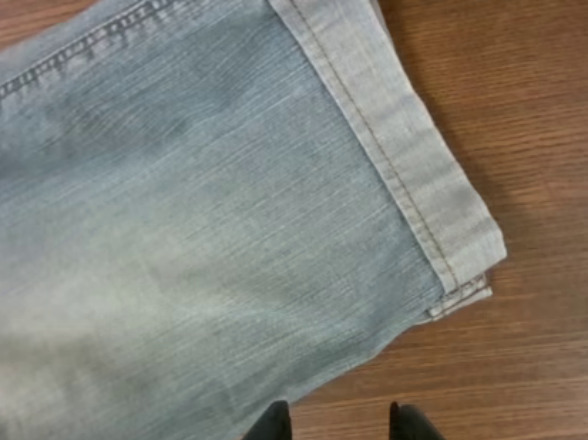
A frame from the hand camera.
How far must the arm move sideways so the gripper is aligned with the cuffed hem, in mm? left 9mm
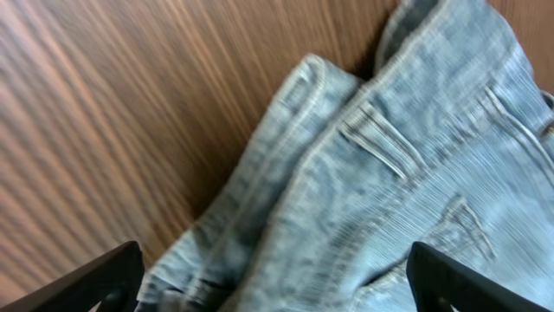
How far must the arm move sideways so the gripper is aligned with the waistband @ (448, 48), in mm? right 71mm
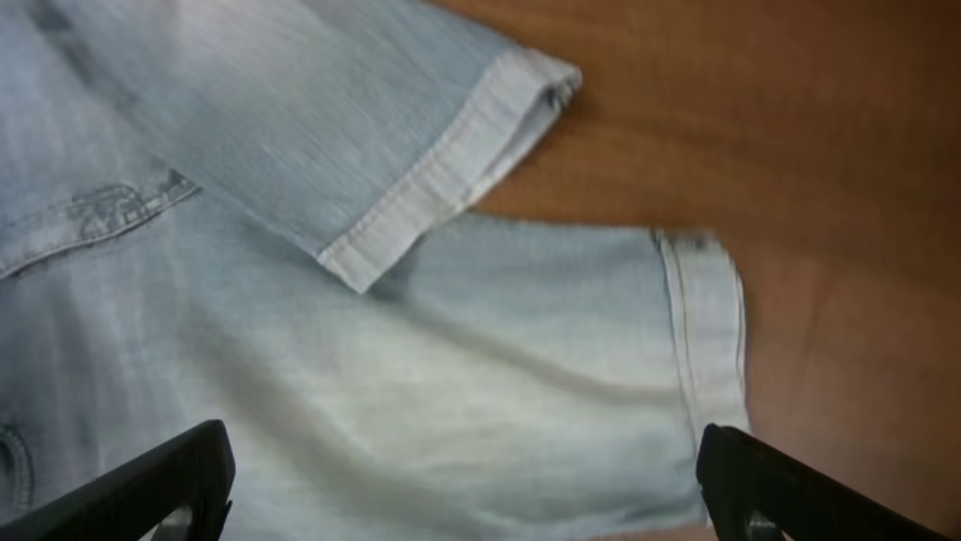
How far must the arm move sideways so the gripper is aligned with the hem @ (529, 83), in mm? right 32mm
